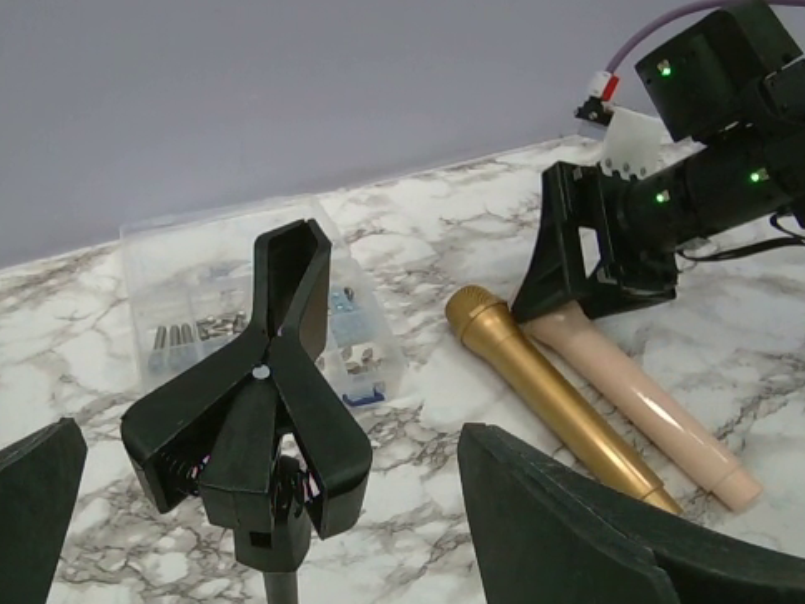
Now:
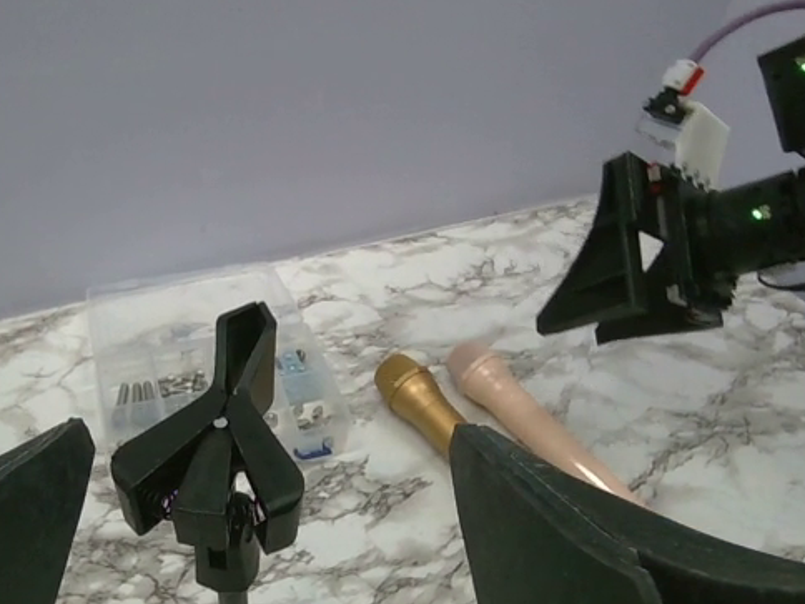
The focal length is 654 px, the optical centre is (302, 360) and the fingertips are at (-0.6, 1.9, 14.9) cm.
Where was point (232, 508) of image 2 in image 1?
[277, 481]
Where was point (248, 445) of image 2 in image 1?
[298, 402]
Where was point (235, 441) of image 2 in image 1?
[280, 396]
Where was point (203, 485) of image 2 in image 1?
[240, 452]
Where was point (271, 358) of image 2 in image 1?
[325, 289]
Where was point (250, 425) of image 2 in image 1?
[299, 375]
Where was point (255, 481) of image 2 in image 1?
[307, 448]
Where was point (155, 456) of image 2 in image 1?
[178, 417]
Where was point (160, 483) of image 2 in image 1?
[187, 446]
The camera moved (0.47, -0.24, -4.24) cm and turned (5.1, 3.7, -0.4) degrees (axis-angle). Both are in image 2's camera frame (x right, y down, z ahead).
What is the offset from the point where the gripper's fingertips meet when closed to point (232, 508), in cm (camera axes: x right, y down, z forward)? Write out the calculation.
In image 1: (277, 481)
Lens distortion: small
With the camera's turn undone = (277, 481) rotated by (-5.1, -3.7, 0.4) degrees = (232, 543)
Parallax in y = 543 - 508 = 35 px
Pixels from centre = 543 - 360 = 183 px
Depth = (focal length · move down - pixels from centre · move ahead) / parallax = (654 · (-0.24) - 183 · (-4.24)) / 35 = (-156.96 - (-775.92)) / 35 = 618.96 / 35 = 17.7 cm
Right of the camera = (x - centre x) · depth / focal length = (232 - 302) · 17.7 / 654 = -1.9 cm
Down from the camera = (y - centre y) · depth / focal length = (508 - 360) · 17.7 / 654 = 4.0 cm
From the fingertips = (right, down, depth) - fingertips = (-1.9, 4.0, 17.7) - (-0.6, 1.9, 14.9) = (-1.3, 2.1, 2.8) cm
Would the fingertips close on that exact spot? no
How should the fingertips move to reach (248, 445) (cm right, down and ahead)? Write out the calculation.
In image 1: (298, 402)
Lens distortion: small
With the camera's turn undone = (298, 402) rotated by (-5.1, -3.7, 0.4) degrees = (255, 461)
Parallax in y = 461 - 445 = 16 px
Pixels from centre = 461 - 360 = 101 px
Depth = (focal length · move down - pixels from centre · move ahead) / parallax = (654 · (-0.24) - 101 · (-4.24)) / 16 = (-156.96 - (-428.24)) / 16 = 271.28 / 16 = 17.0 cm
Right of the camera = (x - centre x) · depth / focal length = (248 - 302) · 17.0 / 654 = -1.4 cm
Down from the camera = (y - centre y) · depth / focal length = (445 - 360) · 17.0 / 654 = 2.2 cm
From the fingertips = (right, down, depth) - fingertips = (-1.4, 2.2, 17.0) - (-0.6, 1.9, 14.9) = (-0.8, 0.3, 2.1) cm
Would the fingertips close on that exact spot? maybe
